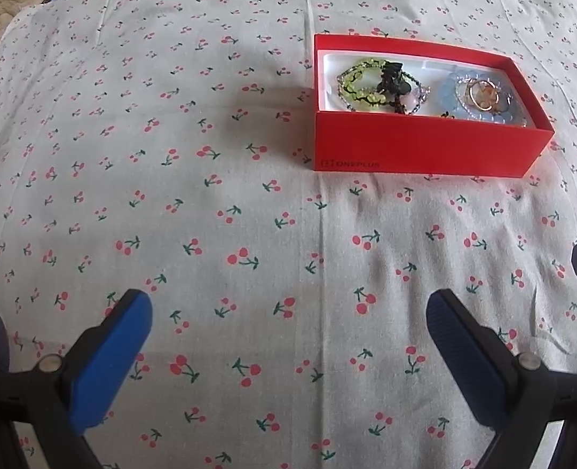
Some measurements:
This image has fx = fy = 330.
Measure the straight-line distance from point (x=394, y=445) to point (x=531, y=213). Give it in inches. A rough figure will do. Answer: They're about 7 inches apart.
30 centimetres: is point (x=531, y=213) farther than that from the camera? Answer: no
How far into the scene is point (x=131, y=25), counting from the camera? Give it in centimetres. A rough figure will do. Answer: Looks like 33 centimetres.
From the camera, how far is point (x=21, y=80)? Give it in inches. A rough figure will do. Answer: I'd estimate 13 inches.
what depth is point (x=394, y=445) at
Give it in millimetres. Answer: Its depth is about 142 millimetres.
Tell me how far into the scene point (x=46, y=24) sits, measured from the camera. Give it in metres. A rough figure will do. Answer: I'd estimate 0.36 metres.
